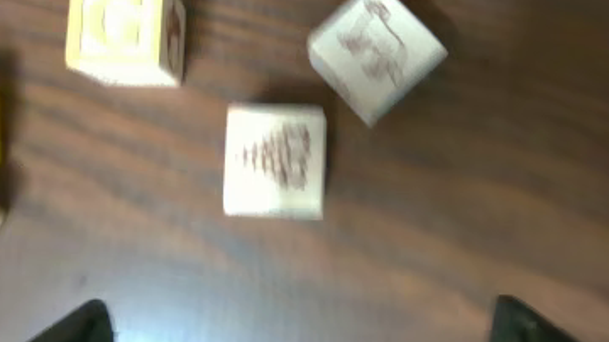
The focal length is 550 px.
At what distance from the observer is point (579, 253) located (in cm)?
19.1

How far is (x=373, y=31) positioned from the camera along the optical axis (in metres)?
0.166

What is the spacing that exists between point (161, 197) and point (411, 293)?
0.308ft

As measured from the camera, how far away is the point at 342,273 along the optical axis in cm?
19.3

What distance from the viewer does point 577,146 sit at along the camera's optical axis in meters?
0.192

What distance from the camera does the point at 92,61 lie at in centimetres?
16.6

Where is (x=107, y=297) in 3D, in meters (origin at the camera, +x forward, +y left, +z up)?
(0.195, 0.070, -0.045)

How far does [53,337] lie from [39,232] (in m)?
0.134

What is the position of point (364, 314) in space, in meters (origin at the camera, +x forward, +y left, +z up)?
(0.192, -0.021, -0.049)

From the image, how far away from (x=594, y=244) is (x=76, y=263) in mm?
181

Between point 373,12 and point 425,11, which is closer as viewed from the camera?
point 373,12

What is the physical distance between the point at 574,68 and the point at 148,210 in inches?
6.26

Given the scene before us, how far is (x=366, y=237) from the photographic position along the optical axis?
7.60 inches

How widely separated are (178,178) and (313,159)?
0.058 meters

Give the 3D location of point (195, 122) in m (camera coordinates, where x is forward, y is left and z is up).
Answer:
(0.196, 0.039, 0.017)

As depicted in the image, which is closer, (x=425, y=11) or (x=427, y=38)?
(x=427, y=38)

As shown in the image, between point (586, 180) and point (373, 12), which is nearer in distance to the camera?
point (373, 12)

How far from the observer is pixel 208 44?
7.77 inches

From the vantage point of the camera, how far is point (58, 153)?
7.78 inches

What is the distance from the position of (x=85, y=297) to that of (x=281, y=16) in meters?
0.123

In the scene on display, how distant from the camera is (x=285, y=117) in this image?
16.5 cm
